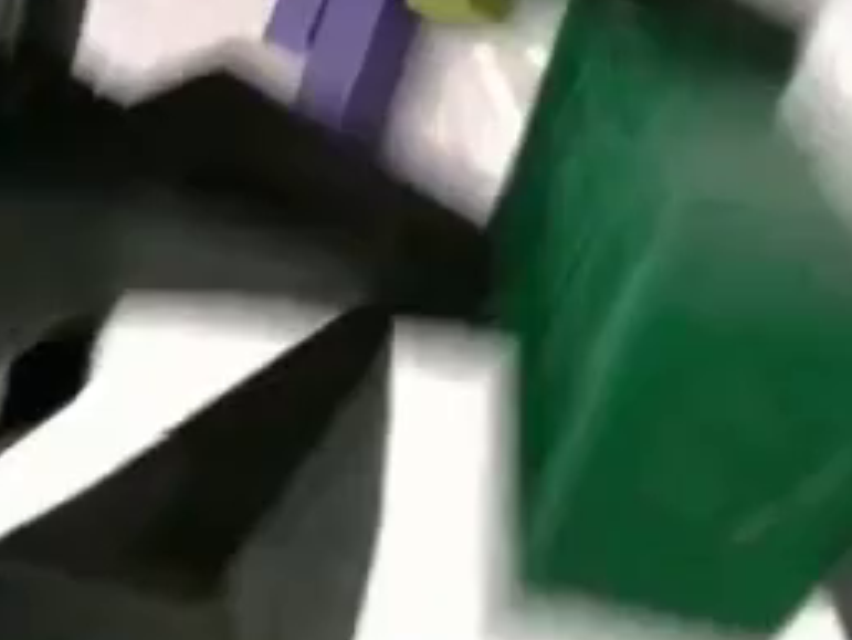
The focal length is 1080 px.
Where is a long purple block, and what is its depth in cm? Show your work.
Location: (369, 24)
Opposite edges: (319, 31), (404, 58)
Apparent size = sqrt((404 - 319)^2 + (58 - 31)^2) = 89 px
Real size: about 2.6 cm
Distance from the camera = focal length * real size / apparent size = 1080 * 2.6 / 89 = 31.6 cm
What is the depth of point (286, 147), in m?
0.133
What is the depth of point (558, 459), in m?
0.071
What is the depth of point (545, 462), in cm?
7.3
